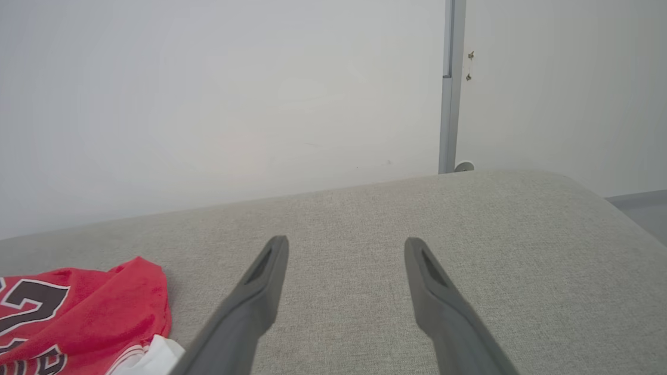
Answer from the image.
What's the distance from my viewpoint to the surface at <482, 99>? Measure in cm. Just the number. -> 60.7
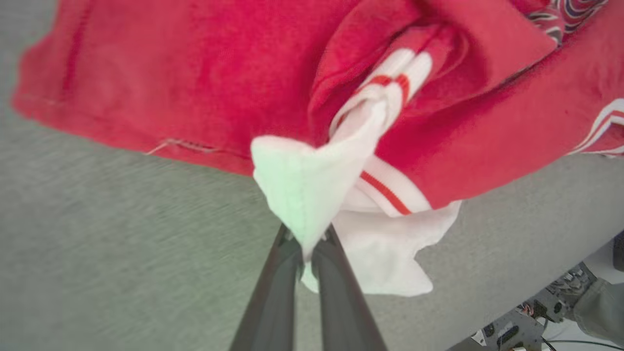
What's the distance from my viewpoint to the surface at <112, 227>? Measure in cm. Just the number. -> 12.4
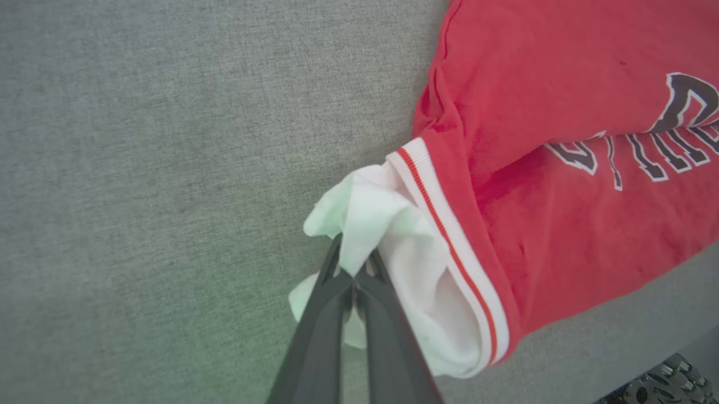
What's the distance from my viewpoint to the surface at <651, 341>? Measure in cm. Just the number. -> 16.8
